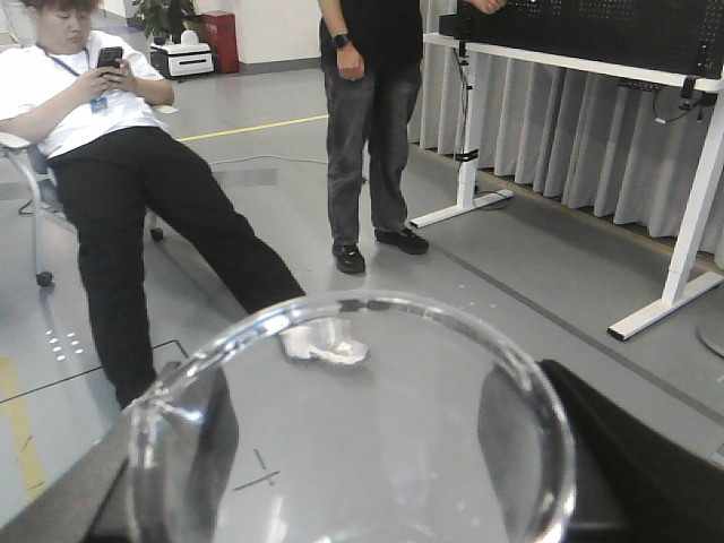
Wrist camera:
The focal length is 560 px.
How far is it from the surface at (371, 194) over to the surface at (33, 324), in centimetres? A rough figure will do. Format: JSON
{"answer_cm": 132}
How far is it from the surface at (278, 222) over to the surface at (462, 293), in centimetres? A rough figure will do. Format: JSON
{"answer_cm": 100}
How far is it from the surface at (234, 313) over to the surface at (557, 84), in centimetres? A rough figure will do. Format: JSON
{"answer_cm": 181}
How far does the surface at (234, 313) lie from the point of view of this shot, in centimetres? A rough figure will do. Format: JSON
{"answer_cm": 200}
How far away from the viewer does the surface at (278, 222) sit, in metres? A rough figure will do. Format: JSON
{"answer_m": 2.68}
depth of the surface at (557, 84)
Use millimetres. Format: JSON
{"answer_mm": 2631}
